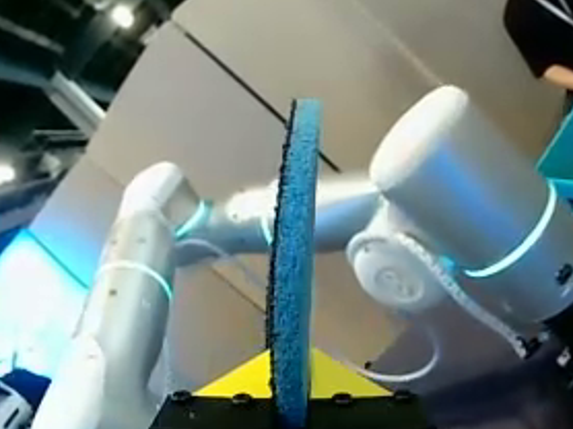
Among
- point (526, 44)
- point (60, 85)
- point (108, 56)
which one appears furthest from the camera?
point (108, 56)

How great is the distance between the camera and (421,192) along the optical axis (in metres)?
0.276

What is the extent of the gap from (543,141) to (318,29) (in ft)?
4.024

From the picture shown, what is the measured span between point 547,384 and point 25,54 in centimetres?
639.6

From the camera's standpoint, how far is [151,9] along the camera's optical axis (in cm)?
556.6

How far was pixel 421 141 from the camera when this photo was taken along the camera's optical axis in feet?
0.874

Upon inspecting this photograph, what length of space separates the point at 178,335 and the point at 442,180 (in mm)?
1955

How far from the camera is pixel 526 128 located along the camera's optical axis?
185.0cm

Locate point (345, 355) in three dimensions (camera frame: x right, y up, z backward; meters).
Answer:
(0.286, -0.697, -2.048)

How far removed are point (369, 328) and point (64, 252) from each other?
1.505 meters

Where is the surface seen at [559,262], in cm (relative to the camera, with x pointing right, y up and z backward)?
(19.8, -3.8, -27.1)

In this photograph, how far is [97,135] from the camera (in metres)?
1.833

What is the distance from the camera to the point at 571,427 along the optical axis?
1.490 feet

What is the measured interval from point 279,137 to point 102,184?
0.895 meters

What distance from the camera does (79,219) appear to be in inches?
75.58

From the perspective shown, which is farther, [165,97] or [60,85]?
[60,85]

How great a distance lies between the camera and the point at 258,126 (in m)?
1.682

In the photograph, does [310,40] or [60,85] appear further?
[60,85]

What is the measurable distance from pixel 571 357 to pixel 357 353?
1807 millimetres

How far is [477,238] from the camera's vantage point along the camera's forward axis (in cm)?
27.7

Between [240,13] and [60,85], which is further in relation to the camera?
[60,85]

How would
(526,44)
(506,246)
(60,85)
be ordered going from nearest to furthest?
1. (506,246)
2. (526,44)
3. (60,85)

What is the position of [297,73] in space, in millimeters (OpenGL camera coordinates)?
(44, 561, -1663)
